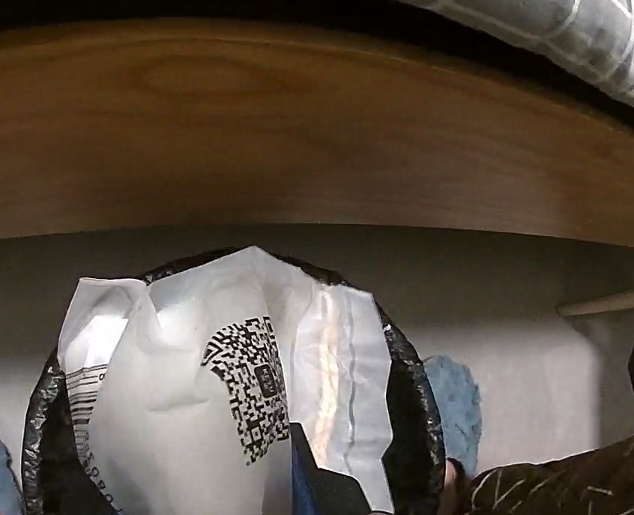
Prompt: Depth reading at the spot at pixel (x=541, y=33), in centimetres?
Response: 14.6

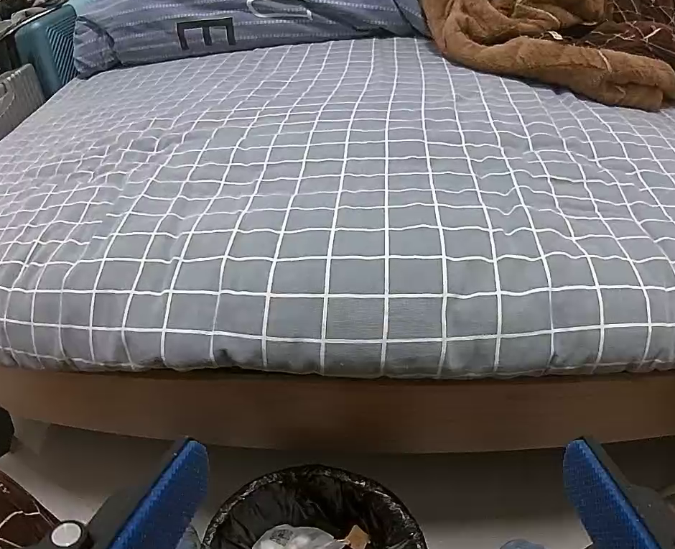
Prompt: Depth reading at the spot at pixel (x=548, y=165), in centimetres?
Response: 49.5

